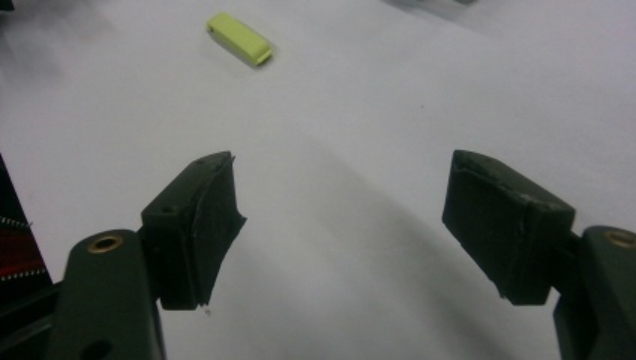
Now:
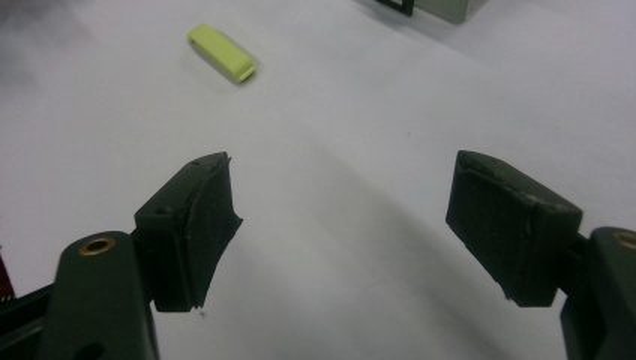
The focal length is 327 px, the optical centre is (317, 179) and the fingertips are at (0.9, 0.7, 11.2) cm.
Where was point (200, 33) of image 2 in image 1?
[219, 21]
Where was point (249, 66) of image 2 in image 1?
[266, 50]
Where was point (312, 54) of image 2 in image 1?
[327, 38]
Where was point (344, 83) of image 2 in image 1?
[357, 63]
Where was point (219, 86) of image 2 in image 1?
[236, 71]
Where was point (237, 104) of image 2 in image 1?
[252, 89]
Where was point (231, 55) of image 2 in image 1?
[249, 40]
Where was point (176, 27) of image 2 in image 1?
[195, 18]
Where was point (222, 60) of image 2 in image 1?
[240, 44]
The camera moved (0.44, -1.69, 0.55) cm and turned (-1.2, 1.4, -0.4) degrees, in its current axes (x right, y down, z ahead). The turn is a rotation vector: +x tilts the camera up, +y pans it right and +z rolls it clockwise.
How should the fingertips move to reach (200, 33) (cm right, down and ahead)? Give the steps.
In image 1: (219, 21)
Lens distortion: small
With the camera's turn undone = (219, 21) rotated by (1.2, -1.4, 0.4) degrees = (210, 10)
Disparity in y = 10 − 33 = -23 px
Pixels from centre = 10 − 179 = -169 px
Depth = (focal length × move down − pixels from centre × move ahead) ÷ disparity = (327 × (-1.69) − (-169) × 0.55) ÷ (-23) = (-552.63 − (-92.95)) ÷ (-23) = -459.68 ÷ (-23) = 20.0 cm
Right of the camera = (x − centre x) × depth ÷ focal length = (200 − 317) × 20.0 ÷ 327 = -7.2 cm
Down from the camera = (y − centre y) × depth ÷ focal length = (33 − 179) × 20.0 ÷ 327 = -8.9 cm
From the fingertips = (right, down, depth) − fingertips = (-7.2, -8.9, 20.0) − (0.9, 0.7, 11.2) = (-8.1, -9.6, 8.8) cm
Between the fingers? no
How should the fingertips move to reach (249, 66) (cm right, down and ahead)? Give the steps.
In image 1: (266, 50)
Lens distortion: small
With the camera's turn undone = (266, 50) rotated by (1.2, -1.4, 0.4) degrees = (258, 41)
Disparity in y = 41 − 66 = -25 px
Pixels from centre = 41 − 179 = -138 px
Depth = (focal length × move down − pixels from centre × move ahead) ÷ disparity = (327 × (-1.69) − (-138) × 0.55) ÷ (-25) = (-552.63 − (-75.9)) ÷ (-25) = -476.73 ÷ (-25) = 19.1 cm
Right of the camera = (x − centre x) × depth ÷ focal length = (249 − 317) × 19.1 ÷ 327 = -4.0 cm
Down from the camera = (y − centre y) × depth ÷ focal length = (66 − 179) × 19.1 ÷ 327 = -6.6 cm
From the fingertips = (right, down, depth) − fingertips = (-4.0, -6.6, 19.1) − (0.9, 0.7, 11.2) = (-4.9, -7.3, 7.9) cm
Between the fingers? no
